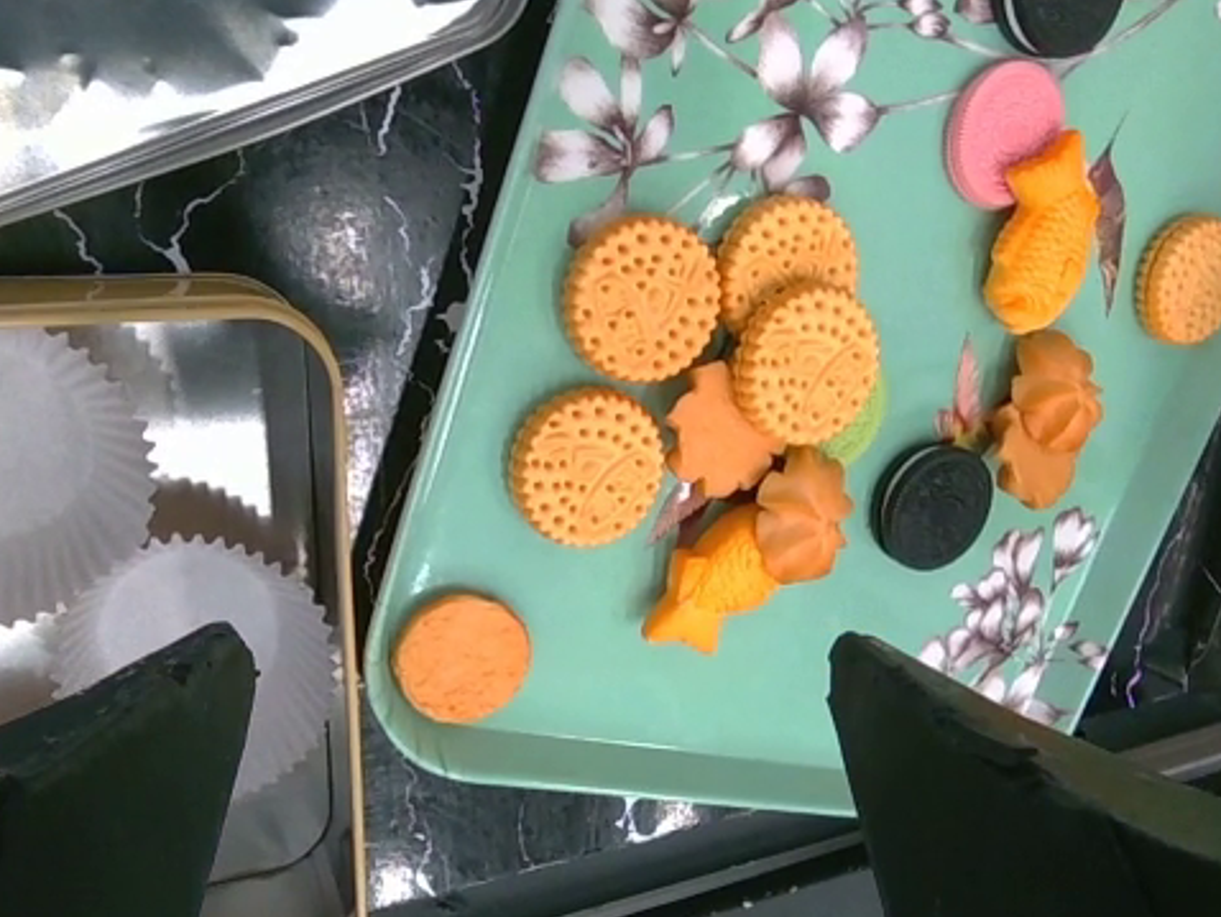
**Would a 2 cm slot accommodate the pink cookie at (1005, 121) widthwise? Yes or no?**
No.

**Report the depth value at the black cookie at (931, 514). In centimetres, please.**
Maybe 35.0 cm.

**distance from the pink cookie at (1005, 121) to the tray at (1214, 113) (centimetres)?**
I'd say 10.7 cm.

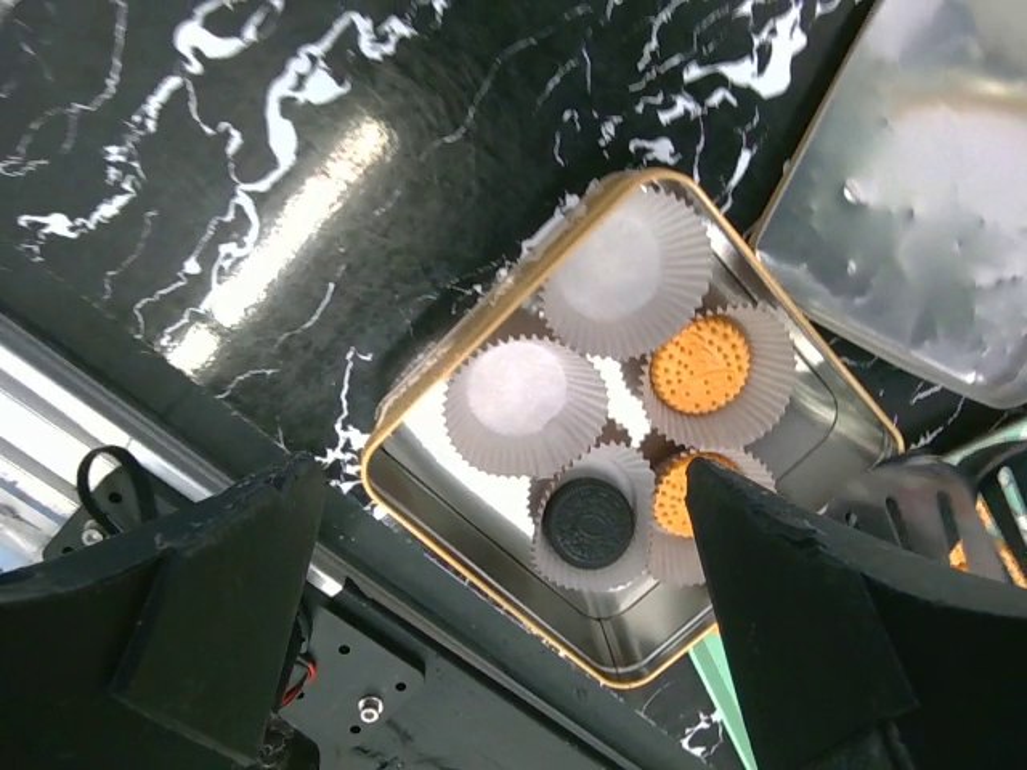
**Would a 2.5 cm slot accommodate the round black cookie at (586, 517) widthwise? Yes or no?**
No.

**Report the depth value at the round black cookie at (586, 517). In centimetres, please.**
Maybe 31.4 cm.

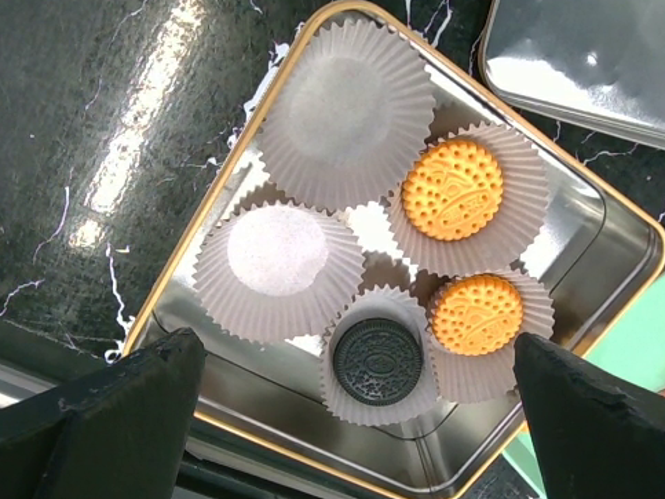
**Report the depth value at the round black cookie at (376, 356). In centimetres, please.**
Maybe 27.9 cm.

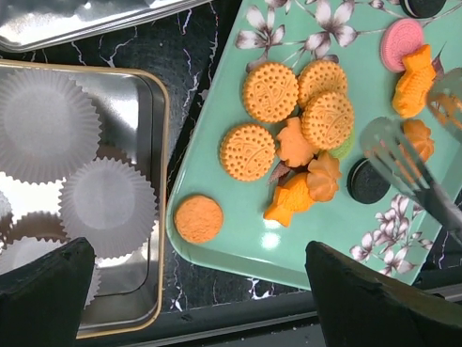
**Report the depth value at the tray at (293, 21). In centimetres, please.**
Maybe 29.5 cm.

